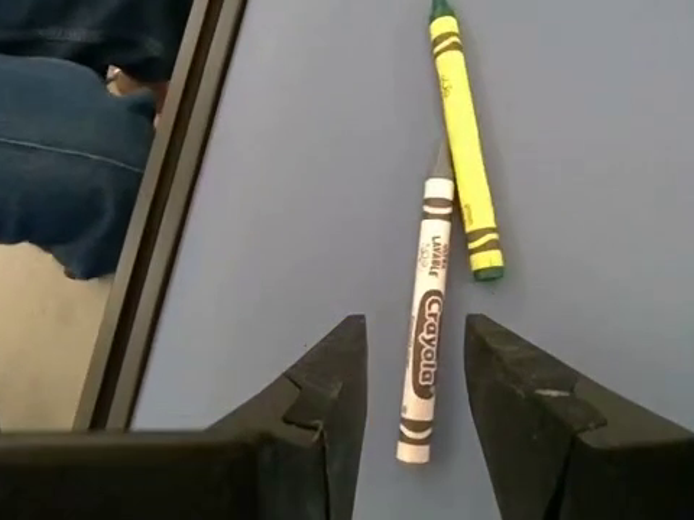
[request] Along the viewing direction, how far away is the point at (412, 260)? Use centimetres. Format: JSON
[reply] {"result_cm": 13.8}
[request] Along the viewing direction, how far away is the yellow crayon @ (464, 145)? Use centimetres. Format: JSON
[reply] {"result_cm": 13.2}
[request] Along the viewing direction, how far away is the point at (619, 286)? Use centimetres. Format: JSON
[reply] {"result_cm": 12.0}
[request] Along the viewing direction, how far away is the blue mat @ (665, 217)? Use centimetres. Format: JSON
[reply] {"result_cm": 11.9}
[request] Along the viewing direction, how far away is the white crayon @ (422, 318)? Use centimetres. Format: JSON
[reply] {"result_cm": 12.6}
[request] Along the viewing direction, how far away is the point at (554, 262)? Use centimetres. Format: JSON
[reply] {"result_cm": 12.6}
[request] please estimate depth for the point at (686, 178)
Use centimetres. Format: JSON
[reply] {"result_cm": 11.9}
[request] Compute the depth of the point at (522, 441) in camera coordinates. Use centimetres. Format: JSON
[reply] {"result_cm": 7.7}
